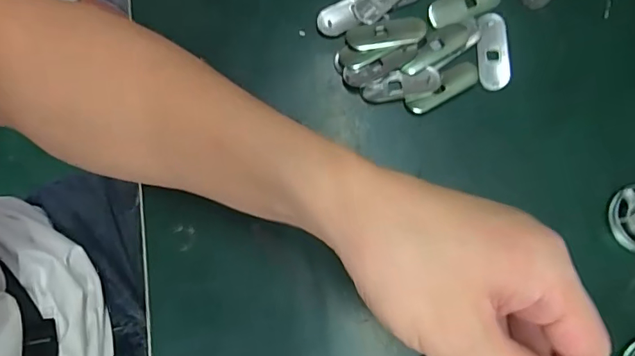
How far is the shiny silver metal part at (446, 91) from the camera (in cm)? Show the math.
Edge pixels: (406, 108), (477, 68)
Real size: about 5.0 cm
Size in pixels = sqrt((477 - 406)^2 + (108 - 68)^2) = 81 px
Focal length: about 470 px
Distance = focal length * real size / size in pixels = 470 * 5.0 / 81 = 29.0 cm
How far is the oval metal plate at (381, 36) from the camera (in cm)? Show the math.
Edge pixels: (345, 41), (427, 27)
Real size: about 5.2 cm
Size in pixels = sqrt((427 - 345)^2 + (41 - 27)^2) = 83 px
Distance = focal length * real size / size in pixels = 470 * 5.2 / 83 = 29.4 cm
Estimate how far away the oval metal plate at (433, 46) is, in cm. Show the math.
Edge pixels: (400, 69), (469, 33)
Real size: about 4.9 cm
Size in pixels = sqrt((469 - 400)^2 + (69 - 33)^2) = 78 px
Distance = focal length * real size / size in pixels = 470 * 4.9 / 78 = 29.5 cm
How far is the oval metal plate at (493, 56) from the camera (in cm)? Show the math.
Edge pixels: (489, 12), (496, 91)
Real size: about 5.0 cm
Size in pixels = sqrt((496 - 489)^2 + (91 - 12)^2) = 79 px
Distance = focal length * real size / size in pixels = 470 * 5.0 / 79 = 29.7 cm
